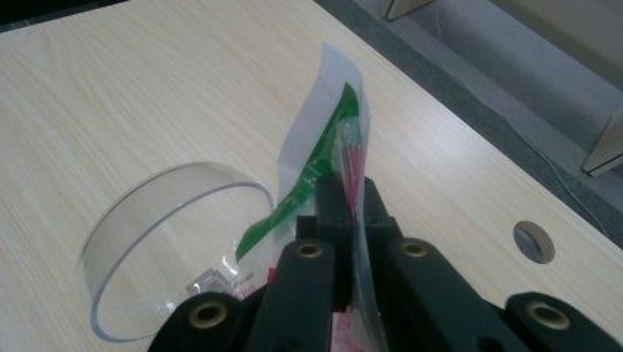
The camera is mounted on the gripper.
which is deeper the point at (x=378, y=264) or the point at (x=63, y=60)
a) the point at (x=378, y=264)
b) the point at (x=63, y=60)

b

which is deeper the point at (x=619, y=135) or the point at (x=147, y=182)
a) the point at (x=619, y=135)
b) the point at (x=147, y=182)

a

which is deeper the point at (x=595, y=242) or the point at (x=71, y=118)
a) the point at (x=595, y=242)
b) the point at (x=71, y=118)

a

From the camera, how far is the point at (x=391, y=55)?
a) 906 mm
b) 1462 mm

b

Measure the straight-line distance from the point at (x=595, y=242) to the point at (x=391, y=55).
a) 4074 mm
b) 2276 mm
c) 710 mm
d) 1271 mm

d

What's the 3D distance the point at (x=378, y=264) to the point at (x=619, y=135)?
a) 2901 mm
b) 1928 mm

b

